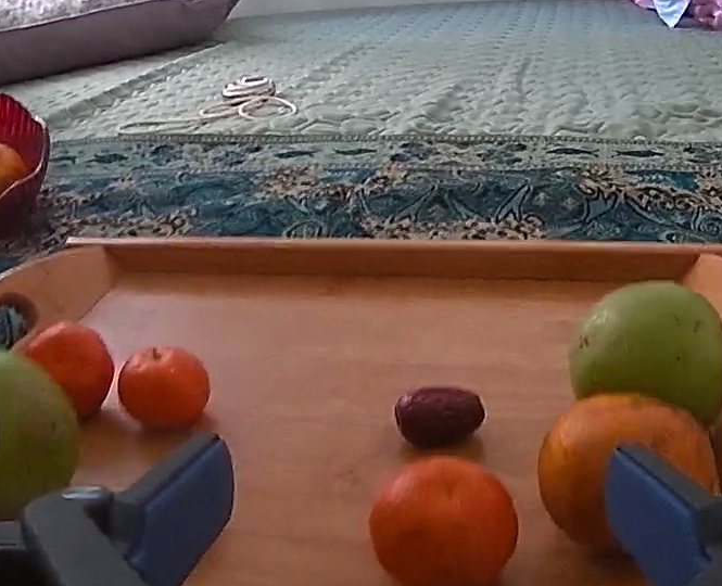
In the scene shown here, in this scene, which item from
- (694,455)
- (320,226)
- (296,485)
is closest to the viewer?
(694,455)

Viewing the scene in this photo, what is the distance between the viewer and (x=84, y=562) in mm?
78

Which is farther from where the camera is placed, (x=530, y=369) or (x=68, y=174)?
(x=68, y=174)

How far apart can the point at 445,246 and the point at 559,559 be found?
0.673 feet

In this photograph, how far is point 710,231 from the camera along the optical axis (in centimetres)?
44.8

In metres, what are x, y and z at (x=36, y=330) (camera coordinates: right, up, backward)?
(-0.160, -0.019, -0.379)

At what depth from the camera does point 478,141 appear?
652 mm

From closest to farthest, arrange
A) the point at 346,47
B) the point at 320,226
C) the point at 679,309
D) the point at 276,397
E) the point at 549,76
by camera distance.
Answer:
the point at 679,309 < the point at 276,397 < the point at 320,226 < the point at 549,76 < the point at 346,47

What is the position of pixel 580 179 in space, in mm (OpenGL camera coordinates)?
(152, 79, -547)

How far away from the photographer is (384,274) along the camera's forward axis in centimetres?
41.5

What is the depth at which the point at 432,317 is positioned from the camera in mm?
372

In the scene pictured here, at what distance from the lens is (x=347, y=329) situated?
371 mm

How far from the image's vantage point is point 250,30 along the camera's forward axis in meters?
1.503

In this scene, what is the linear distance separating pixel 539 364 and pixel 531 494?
0.272ft

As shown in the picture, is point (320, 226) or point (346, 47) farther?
point (346, 47)

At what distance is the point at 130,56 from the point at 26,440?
1.267 meters

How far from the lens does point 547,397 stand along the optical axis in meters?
0.305

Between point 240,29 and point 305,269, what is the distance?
47.78 inches

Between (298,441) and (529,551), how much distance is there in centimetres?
10.0

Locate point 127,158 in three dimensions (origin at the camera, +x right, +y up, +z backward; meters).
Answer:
(-0.210, 0.118, -0.700)

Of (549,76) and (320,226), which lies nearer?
(320,226)

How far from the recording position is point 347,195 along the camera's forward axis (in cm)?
53.8
